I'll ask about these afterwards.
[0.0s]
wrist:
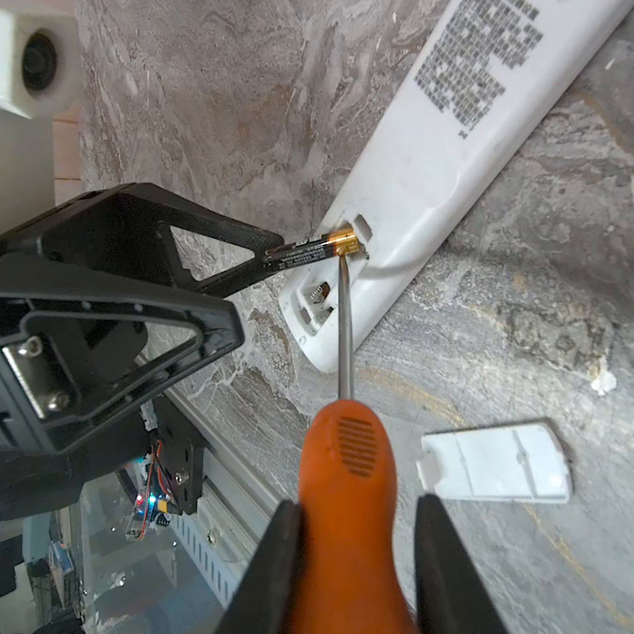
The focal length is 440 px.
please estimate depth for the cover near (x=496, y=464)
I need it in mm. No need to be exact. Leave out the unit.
168

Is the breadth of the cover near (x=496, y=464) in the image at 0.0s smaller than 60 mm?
Yes

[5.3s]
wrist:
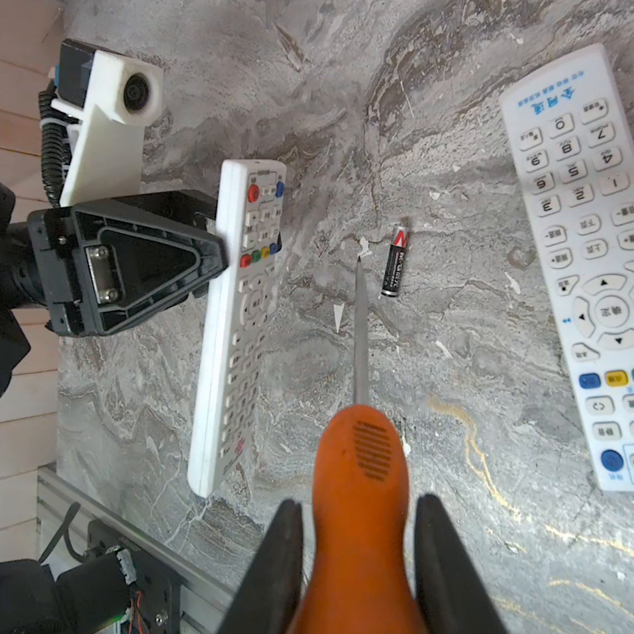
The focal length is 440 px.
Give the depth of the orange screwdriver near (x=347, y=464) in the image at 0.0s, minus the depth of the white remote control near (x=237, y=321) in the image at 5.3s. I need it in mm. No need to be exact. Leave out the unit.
-132

